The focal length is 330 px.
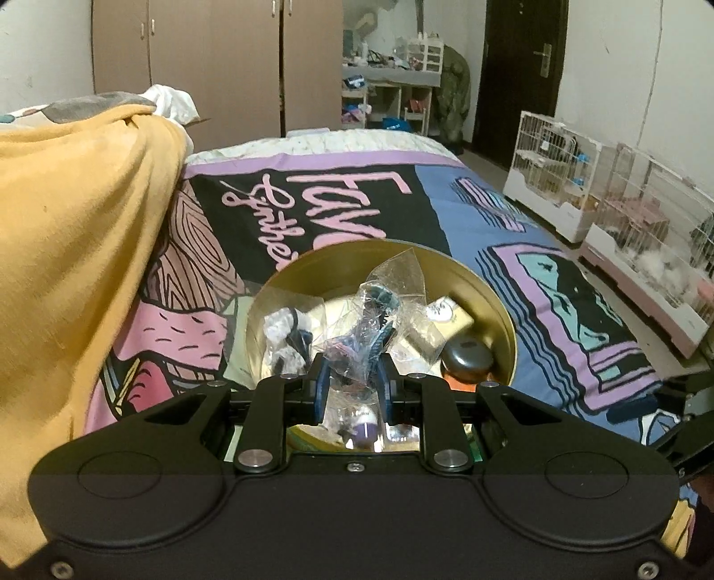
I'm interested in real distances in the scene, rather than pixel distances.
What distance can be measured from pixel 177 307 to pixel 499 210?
63.3 centimetres

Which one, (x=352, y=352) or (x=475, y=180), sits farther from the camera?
(x=475, y=180)

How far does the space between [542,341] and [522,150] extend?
1.84 metres

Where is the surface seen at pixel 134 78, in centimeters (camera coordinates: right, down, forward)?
(-136.1, -124.0, 142.5)

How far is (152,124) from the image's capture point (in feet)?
1.84

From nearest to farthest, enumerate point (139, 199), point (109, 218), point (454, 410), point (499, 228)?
point (454, 410) → point (109, 218) → point (139, 199) → point (499, 228)

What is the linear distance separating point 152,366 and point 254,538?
0.37 meters

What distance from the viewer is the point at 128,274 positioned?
38.9 cm

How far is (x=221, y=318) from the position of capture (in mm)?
404

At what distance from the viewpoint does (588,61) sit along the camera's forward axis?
143.6 centimetres

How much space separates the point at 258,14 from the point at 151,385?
2090 mm

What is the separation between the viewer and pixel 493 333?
0.37m

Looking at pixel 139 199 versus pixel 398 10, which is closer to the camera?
pixel 139 199

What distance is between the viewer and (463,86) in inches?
103.45

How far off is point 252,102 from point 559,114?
6.961ft

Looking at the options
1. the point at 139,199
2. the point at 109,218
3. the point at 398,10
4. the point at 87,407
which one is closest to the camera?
the point at 87,407

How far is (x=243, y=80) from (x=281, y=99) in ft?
0.92

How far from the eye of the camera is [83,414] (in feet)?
0.82

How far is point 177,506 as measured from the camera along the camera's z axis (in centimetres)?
4.1

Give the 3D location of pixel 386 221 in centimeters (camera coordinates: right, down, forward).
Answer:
(5.5, -10.7, 59.5)

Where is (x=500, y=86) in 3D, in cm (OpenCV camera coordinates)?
(124.5, -166.5, 232.0)

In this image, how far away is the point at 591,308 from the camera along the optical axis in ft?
1.46

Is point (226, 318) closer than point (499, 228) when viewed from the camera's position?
Yes
